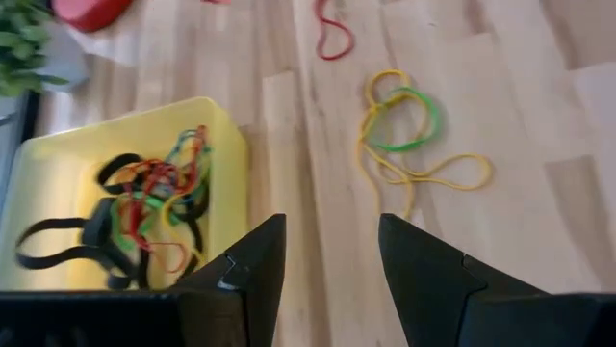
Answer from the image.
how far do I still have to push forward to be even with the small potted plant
29.2 cm
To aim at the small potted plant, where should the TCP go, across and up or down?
left: 32.7 cm, up: 6.7 cm
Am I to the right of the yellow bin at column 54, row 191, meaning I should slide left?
yes
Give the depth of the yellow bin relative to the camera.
36.5 cm
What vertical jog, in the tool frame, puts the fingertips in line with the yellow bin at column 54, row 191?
down: 8.6 cm
